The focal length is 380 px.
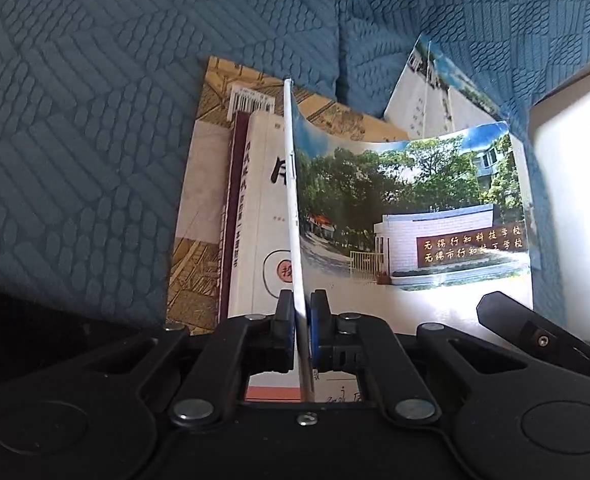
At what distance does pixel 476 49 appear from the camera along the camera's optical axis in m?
0.417

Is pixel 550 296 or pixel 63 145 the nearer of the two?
pixel 63 145

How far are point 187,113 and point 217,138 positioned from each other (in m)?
0.028

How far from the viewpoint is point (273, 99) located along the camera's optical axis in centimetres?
26.1

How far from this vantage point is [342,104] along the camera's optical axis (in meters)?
0.320

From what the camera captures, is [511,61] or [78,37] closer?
[78,37]

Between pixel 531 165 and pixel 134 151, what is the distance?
0.521m

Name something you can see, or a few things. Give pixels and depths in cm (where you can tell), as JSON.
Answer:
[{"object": "school booklet", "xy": [409, 213]}, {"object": "stacked books", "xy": [253, 213], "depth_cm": 19.3}, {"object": "blue sofa", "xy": [54, 90], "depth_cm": 18.9}]

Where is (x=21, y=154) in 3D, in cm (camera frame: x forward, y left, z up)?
(17.1, 15.7, 4.5)

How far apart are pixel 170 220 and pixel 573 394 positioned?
0.203m

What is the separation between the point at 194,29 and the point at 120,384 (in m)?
0.269

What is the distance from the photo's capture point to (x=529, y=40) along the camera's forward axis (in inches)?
15.17

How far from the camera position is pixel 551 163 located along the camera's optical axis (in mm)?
551

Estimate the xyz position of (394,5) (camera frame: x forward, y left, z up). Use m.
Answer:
(0.358, -0.111, 0.262)

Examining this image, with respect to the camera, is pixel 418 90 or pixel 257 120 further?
pixel 418 90

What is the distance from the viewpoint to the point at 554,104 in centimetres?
54.6

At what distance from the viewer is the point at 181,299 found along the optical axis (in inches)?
7.71

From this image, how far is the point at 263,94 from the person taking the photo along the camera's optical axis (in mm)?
258
